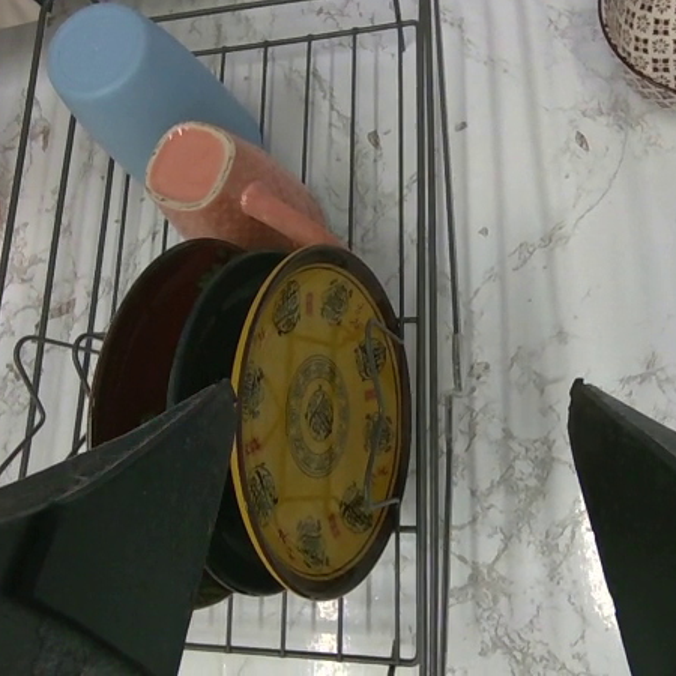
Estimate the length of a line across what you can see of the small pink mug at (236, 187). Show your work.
Real size: about 8.4 cm
Edge pixels: (146, 173), (313, 199)
Size in pixels = sqrt((313 - 146)^2 + (199 - 173)^2) = 169 px
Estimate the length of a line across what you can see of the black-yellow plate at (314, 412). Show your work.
Real size: about 14.4 cm
Edge pixels: (318, 598), (324, 247)
Size in pixels = sqrt((324 - 318)^2 + (598 - 247)^2) = 351 px
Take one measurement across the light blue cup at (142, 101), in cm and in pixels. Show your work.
Real size: about 6.2 cm
Edge pixels: (99, 141), (192, 56)
Size in pixels = sqrt((192 - 99)^2 + (141 - 56)^2) = 126 px
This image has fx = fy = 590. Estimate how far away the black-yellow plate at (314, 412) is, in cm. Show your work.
Distance from the camera = focal length * real size / size in pixels = 590 * 14.4 / 351 = 24.2 cm
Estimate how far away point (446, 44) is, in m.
0.383
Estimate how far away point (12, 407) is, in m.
0.381
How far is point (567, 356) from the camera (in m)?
0.324
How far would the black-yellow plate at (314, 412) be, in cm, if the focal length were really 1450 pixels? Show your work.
Distance from the camera = focal length * real size / size in pixels = 1450 * 14.4 / 351 = 59.5 cm
